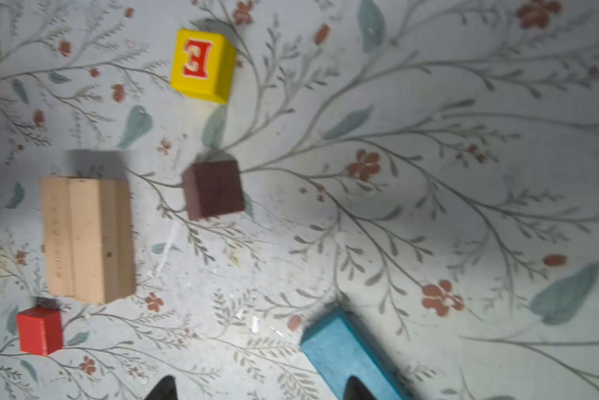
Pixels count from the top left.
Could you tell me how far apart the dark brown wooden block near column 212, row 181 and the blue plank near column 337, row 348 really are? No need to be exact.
About 4 in.
